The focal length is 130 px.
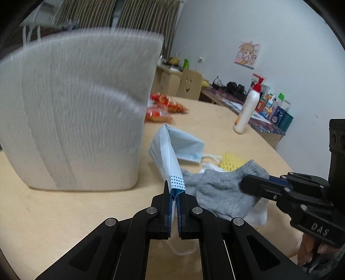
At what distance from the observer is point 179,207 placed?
85 millimetres

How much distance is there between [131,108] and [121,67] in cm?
3.0

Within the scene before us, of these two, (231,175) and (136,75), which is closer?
(136,75)

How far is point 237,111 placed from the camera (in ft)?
2.040

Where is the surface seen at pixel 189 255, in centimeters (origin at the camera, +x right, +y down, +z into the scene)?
(1.7, 11.2, 10.8)

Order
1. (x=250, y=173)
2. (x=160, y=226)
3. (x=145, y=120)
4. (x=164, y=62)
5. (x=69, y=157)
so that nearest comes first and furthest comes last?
1. (x=160, y=226)
2. (x=69, y=157)
3. (x=250, y=173)
4. (x=145, y=120)
5. (x=164, y=62)

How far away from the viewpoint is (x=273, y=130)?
0.626 meters

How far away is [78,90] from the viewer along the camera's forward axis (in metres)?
0.063

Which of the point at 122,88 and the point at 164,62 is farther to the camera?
the point at 164,62

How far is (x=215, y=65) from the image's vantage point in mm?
1448

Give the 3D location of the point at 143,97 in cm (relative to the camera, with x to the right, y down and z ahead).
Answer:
(-2.2, -3.8, 8.9)

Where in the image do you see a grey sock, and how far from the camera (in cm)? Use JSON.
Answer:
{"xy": [220, 194], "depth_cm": 12.9}

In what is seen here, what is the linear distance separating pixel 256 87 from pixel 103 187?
44.4cm

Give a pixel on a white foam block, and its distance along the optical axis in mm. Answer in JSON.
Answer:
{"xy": [75, 112], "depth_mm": 72}

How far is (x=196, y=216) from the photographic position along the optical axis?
74 mm

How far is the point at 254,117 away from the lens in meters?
0.668

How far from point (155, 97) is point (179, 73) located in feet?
4.331

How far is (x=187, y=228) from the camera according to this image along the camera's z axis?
0.224ft

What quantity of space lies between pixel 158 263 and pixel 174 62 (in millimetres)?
2949
